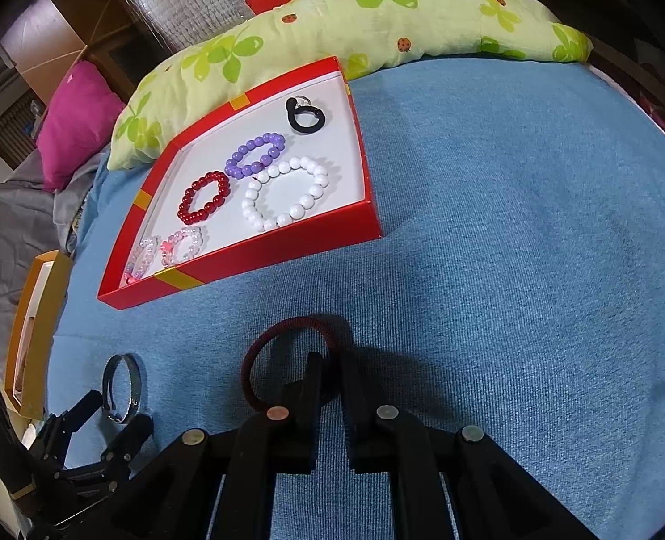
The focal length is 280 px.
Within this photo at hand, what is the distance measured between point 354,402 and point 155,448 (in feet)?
0.531

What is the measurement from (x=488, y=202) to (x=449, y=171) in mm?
34

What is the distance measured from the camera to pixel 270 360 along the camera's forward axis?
136mm

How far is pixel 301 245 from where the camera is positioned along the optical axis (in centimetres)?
15.2

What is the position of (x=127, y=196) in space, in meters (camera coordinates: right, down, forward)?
(-0.380, -0.144, 0.394)

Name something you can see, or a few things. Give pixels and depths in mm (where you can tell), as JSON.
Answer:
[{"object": "dark red band", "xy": [279, 331]}, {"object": "red tray", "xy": [279, 250], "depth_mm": 154}]

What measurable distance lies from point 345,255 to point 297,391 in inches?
3.18

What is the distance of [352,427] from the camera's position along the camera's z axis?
0.236ft

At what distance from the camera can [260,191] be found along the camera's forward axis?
0.203m

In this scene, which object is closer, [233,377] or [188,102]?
[233,377]

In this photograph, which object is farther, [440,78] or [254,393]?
[440,78]

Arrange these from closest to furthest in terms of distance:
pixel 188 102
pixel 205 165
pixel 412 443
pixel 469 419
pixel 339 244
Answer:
pixel 412 443 → pixel 469 419 → pixel 339 244 → pixel 205 165 → pixel 188 102

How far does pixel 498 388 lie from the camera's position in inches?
3.60

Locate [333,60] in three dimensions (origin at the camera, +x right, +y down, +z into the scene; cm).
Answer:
(0.2, -25.4, 26.0)

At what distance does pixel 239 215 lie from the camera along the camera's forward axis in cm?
19.9

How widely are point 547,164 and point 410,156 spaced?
0.332ft

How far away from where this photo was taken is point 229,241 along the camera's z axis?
0.190 metres

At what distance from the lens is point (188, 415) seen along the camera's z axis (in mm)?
136
